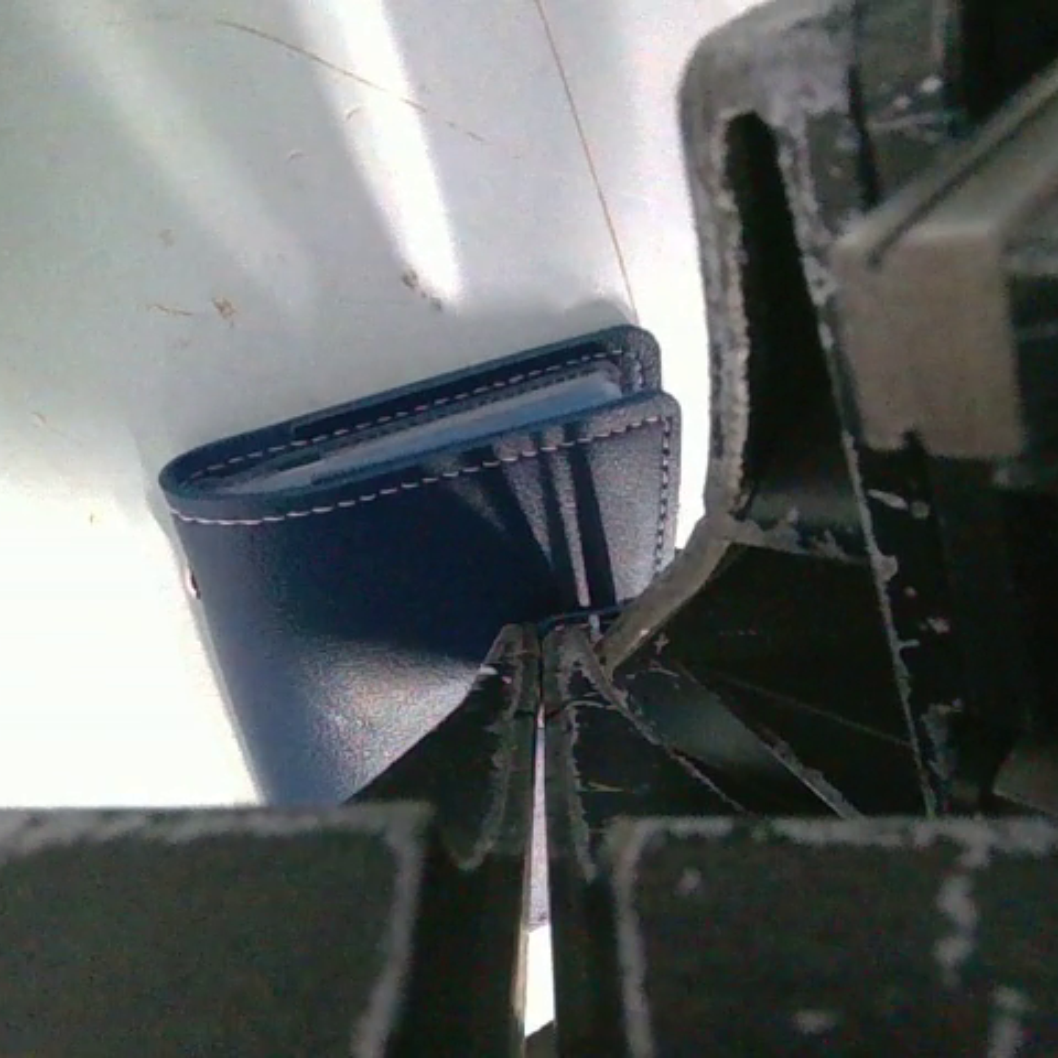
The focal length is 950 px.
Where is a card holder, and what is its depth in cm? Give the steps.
Location: (439, 512)
Opposite edges: (211, 641), (673, 502)
Size in pixels = √((673 − 211)² + (641 − 502)²) = 482 px
Physical size ≈ 7.5 cm
Distance from the camera = focal length × physical size / size in pixels = 950 × 7.5 / 482 = 14.8 cm
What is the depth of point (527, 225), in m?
0.135
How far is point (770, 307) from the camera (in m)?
0.069
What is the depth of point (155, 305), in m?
0.119
